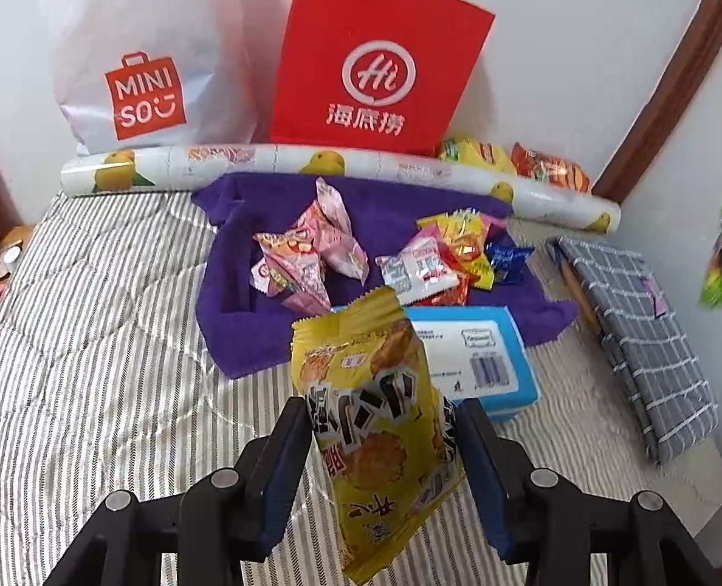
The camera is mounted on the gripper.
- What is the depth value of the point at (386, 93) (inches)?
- 16.0 inches
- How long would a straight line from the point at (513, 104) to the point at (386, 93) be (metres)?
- 0.287 metres
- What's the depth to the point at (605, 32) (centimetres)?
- 42.2 centimetres
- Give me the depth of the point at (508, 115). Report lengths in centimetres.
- 56.9 centimetres
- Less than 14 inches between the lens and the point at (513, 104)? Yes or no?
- No
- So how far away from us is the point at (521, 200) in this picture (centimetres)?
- 50.1 centimetres
